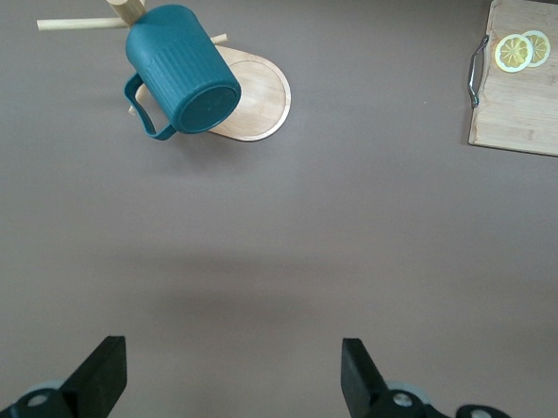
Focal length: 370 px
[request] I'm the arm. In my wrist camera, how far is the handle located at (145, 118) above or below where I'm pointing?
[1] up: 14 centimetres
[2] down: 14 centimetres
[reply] [1]
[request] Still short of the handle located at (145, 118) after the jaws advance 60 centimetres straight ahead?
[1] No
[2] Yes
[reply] [1]
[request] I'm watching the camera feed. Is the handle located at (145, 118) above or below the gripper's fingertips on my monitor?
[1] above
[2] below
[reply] [1]
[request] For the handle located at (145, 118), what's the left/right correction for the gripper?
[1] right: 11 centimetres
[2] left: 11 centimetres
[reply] [2]
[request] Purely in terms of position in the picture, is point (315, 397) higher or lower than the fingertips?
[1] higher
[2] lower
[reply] [2]
